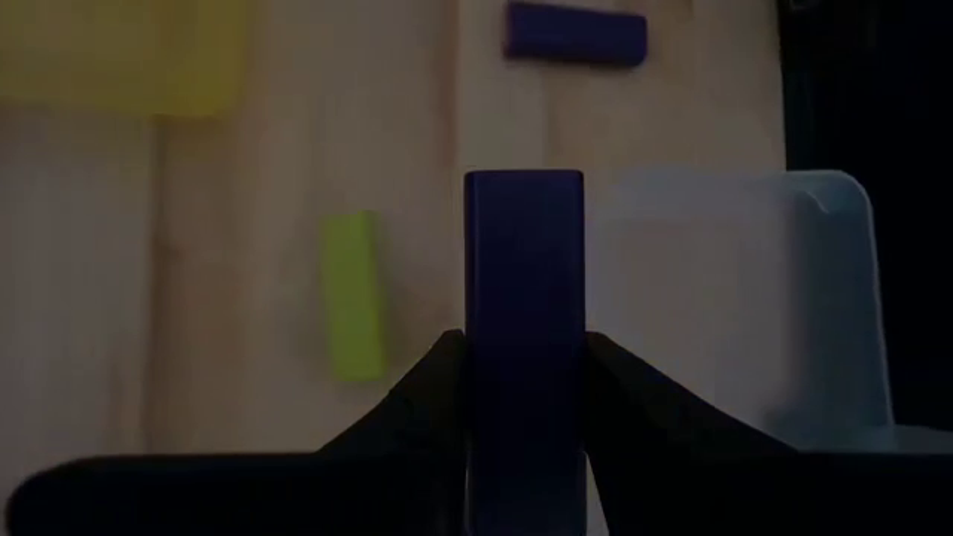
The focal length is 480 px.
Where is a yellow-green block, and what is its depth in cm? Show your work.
Pixel: (355, 291)
Opposite edges: (344, 214), (359, 380)
Size in the image = sqrt((359 - 344)^2 + (380 - 214)^2) = 167 px
True size ≈ 7.6 cm
Depth = focal length * true size / size in the image = 480 * 7.6 / 167 = 21.8 cm
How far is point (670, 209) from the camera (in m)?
0.267
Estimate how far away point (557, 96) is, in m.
0.258
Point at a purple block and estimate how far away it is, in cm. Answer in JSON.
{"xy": [574, 34], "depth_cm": 25.1}
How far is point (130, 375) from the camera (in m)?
0.210
